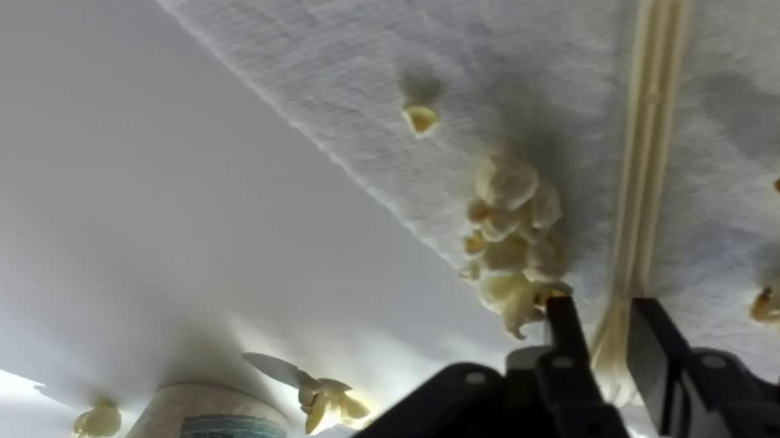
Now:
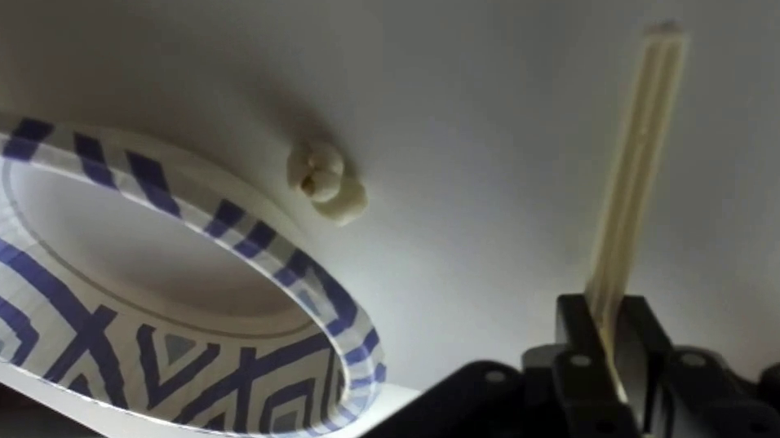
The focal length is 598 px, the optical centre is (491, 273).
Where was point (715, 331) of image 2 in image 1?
[102, 296]
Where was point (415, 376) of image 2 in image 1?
out of view
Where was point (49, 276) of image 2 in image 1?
out of view
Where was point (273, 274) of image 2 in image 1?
out of view
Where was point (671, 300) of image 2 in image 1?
[44, 256]
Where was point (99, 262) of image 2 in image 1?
out of view
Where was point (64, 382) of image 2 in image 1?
out of view
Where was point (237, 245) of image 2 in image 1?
out of view
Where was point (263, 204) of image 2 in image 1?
out of view
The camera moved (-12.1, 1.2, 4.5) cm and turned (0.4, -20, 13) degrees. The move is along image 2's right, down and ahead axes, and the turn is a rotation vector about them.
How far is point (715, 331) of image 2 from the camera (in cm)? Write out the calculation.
Same point in image 1: (102, 296)
Lens distortion: small
Without the rotation = (102, 296) rotated by (-0.4, 20, -13) degrees = (364, 350)
Parallax in x = 364 − 715 = -351 px
Pixels from centre = 364 − 491 = -127 px
Depth = (focal length × move right − pixels from centre × move ahead) / parallax = (598 × (-12.1) − (-127) × 4.5) / (-351) = (-7235.8 − (-571.5)) / (-351) = -6664.3 / (-351) = 19.0 cm
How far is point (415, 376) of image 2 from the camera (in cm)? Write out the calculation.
Same point in image 1: out of view, so can't triangulate
Estimated depth ≈ 24.5 cm
